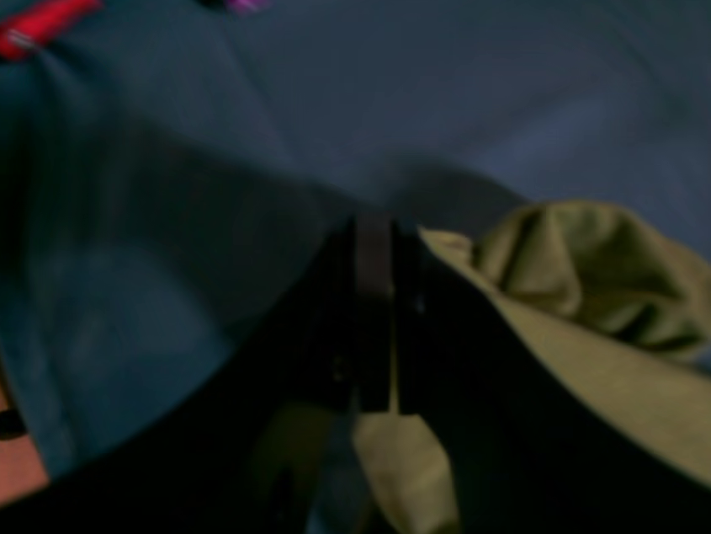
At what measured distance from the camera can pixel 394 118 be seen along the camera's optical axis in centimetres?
28.1

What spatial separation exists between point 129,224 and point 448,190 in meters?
0.184

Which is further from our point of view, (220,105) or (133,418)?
(220,105)

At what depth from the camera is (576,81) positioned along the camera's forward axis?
0.275 meters

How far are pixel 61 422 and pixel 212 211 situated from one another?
0.132m

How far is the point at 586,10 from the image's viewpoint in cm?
29.1

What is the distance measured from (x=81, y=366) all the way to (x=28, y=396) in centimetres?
3.2

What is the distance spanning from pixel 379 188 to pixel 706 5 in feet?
0.807

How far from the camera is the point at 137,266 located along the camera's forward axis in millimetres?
268

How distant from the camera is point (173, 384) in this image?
241 mm

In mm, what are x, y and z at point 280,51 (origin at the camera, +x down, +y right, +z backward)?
(-142, -48, -309)

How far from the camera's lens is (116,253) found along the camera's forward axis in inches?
10.75

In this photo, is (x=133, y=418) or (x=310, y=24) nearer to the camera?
(x=133, y=418)

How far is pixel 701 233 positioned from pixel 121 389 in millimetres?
313

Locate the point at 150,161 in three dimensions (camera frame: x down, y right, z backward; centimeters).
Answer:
(-6.4, -12.3, -28.8)

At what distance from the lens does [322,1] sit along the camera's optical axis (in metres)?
0.322

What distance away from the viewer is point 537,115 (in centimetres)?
27.0

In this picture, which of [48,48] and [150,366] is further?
[48,48]

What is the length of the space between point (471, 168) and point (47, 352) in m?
0.252

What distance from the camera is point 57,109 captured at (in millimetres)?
308

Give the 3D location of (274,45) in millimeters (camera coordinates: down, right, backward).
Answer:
(-147, -53, -312)
